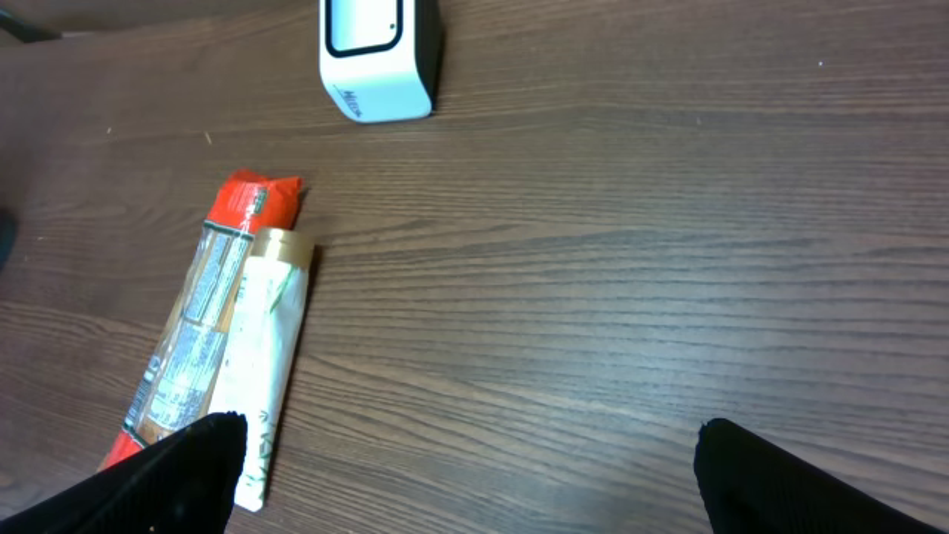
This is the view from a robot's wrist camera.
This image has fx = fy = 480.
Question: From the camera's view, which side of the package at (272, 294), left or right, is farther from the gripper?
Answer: left

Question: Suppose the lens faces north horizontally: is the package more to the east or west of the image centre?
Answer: west

